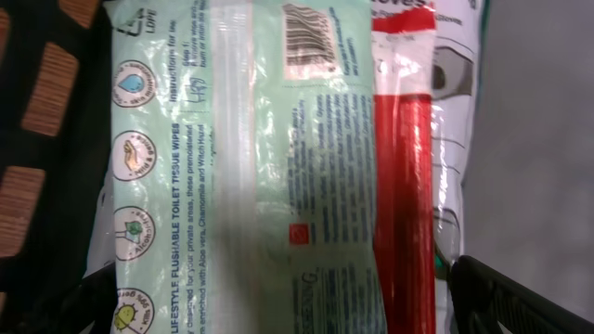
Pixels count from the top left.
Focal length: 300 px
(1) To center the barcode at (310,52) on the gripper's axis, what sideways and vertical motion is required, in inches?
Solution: It's 0.2 in right and 2.5 in up in the gripper's frame.
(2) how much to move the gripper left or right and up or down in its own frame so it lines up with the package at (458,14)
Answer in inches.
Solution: The alignment correction needed for the package at (458,14) in the gripper's frame is 2.3 in right and 2.9 in up.
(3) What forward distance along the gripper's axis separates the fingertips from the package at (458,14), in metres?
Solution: Approximately 0.050 m.
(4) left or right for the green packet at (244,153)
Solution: Left, that's it.
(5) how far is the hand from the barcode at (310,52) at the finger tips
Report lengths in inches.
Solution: It's 2.6 in.
